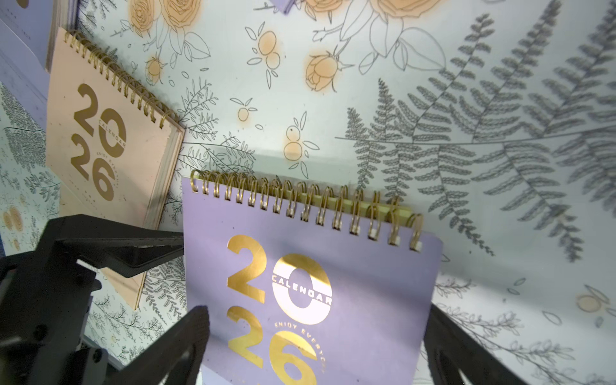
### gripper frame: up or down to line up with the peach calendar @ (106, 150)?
up

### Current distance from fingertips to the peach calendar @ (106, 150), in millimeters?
217

